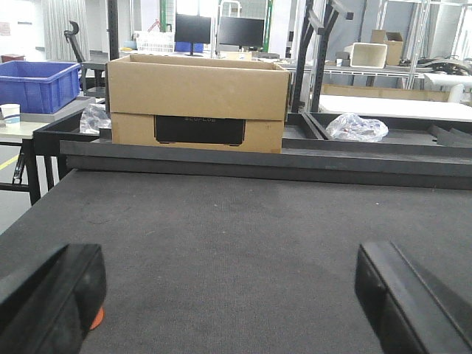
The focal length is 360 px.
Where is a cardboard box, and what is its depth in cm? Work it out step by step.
Location: (195, 99)
Endpoints: (109, 97), (286, 108)
Span in the image = sqrt((286 - 109)^2 + (108 - 97)^2) = 177 px
True span: about 46.3 cm
Distance from the camera = focal length * true span / span in the image = 360 * 46.3 / 177 = 94.2 cm
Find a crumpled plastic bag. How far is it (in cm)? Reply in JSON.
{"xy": [358, 127], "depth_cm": 177.0}
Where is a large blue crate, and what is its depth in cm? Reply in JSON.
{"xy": [37, 82], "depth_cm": 151.5}
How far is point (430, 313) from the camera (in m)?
0.079
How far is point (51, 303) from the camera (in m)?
0.081
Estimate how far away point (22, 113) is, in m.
1.531
